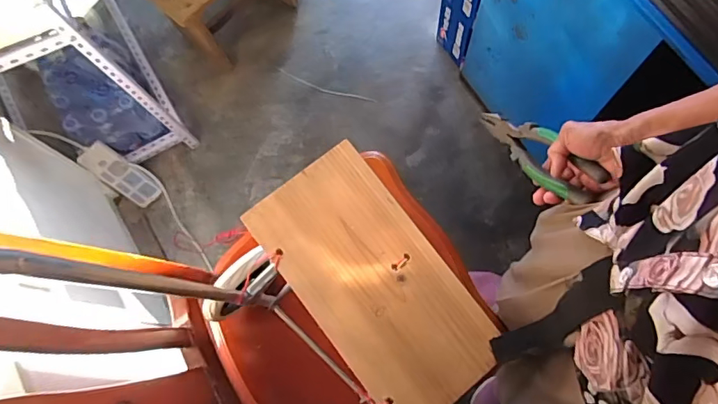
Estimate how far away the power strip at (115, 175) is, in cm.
123.7
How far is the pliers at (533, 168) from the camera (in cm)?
58.7
